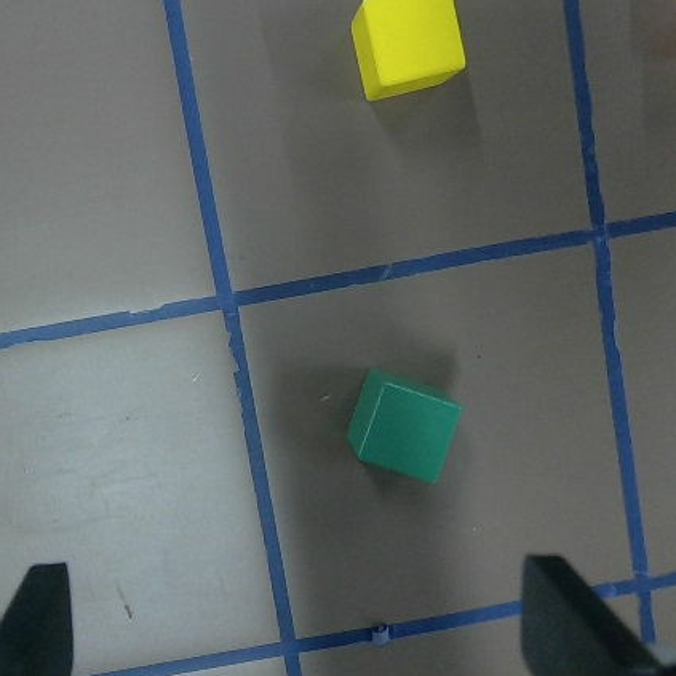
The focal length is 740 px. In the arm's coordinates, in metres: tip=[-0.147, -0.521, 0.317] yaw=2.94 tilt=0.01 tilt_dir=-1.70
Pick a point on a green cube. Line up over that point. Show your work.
Green cube: pixel (406, 430)
Going straight down, the gripper lands at: (253, 352)
Gap right in the picture ≈ 0.089 m
Gap up in the picture ≈ -0.040 m
Picture right, in the arm's axes = (cos(yaw), sin(yaw)) = (cos(2.94), sin(2.94)) = (-0.980, 0.200)
Picture up, in the arm's axes = (-sin(yaw), cos(yaw)) = (-0.200, -0.980)
Move = gap right * picture right + gap up * picture up = 0.089 * (-0.980, 0.200) + (-0.040) * (-0.200, -0.980) = (-0.079, 0.057) m
Target = tip + move = (-0.147, -0.521) + (-0.079, 0.057) = (-0.226, -0.464) m
Distance to move = sqrt((-0.079)^2 + 0.057^2) = 0.097 m
Lined up before moving (within 0.02 m)? 0.097 >= 0.02, so no
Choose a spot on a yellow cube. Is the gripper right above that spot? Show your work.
Yellow cube: pixel (409, 40)
Going straight down, the gripper lands at: (253, 352)
Gap right in the picture ≈ 0.089 m
Gap up in the picture ≈ 0.183 m
Picture right, in the arm's axes = (cos(yaw), sin(yaw)) = (cos(2.94), sin(2.94)) = (-0.980, 0.200)
Picture up, in the arm's axes = (-sin(yaw), cos(yaw)) = (-0.200, -0.980)
Move = gap right * picture right + gap up * picture up = 0.089 * (-0.980, 0.200) + 0.183 * (-0.200, -0.980) = (-0.124, -0.162) m
Target = tip + move = (-0.147, -0.521) + (-0.124, -0.162) = (-0.271, -0.683) m
Distance to move = sqrt((-0.124)^2 + (-0.162)^2) = 0.204 m
Lined up (within 0.02 m)? 0.204 >= 0.02, so no
